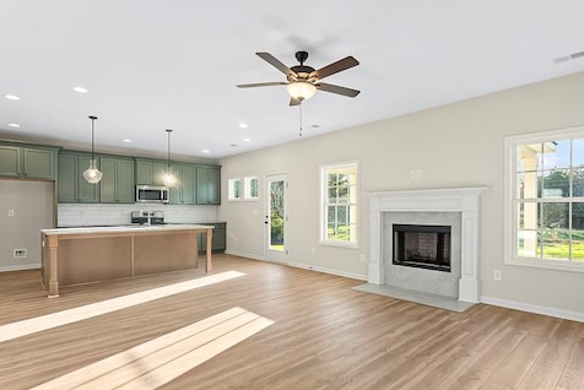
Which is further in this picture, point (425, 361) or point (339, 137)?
point (339, 137)

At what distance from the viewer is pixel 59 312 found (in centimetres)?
404

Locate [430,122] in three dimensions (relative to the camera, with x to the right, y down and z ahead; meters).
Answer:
(2.03, -1.06, 4.89)

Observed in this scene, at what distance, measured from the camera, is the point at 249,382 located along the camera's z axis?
2.39 meters

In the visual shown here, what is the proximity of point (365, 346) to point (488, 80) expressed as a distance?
3243 millimetres

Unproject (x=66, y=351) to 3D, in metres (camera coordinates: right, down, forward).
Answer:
(-1.94, 1.36, 2.93)

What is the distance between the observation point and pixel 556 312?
3.64 meters

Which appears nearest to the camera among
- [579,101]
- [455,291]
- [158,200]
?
[579,101]

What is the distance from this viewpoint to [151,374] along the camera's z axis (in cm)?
250

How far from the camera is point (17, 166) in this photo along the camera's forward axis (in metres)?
6.47

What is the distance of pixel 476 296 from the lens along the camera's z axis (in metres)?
4.22

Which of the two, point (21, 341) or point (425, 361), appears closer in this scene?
point (425, 361)

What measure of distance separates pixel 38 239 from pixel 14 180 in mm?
1258

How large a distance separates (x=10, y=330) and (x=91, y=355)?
1.28 m

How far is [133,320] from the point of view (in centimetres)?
371

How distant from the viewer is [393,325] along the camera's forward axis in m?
3.47

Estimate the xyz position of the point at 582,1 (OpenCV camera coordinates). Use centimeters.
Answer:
(210, -139, 239)

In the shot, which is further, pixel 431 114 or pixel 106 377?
pixel 431 114

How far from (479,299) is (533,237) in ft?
3.35

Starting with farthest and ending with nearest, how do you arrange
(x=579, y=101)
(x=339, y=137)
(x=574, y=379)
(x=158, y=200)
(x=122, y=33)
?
(x=158, y=200) > (x=339, y=137) > (x=579, y=101) > (x=122, y=33) > (x=574, y=379)

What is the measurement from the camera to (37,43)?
309 cm

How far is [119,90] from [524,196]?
16.9 ft

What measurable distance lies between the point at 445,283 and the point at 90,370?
422 centimetres
